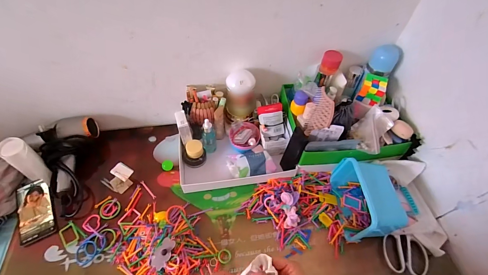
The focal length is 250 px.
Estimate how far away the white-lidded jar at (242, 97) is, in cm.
69.6
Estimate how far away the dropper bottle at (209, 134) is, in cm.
69.2
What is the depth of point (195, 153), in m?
0.672
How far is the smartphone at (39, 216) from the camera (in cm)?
61.2
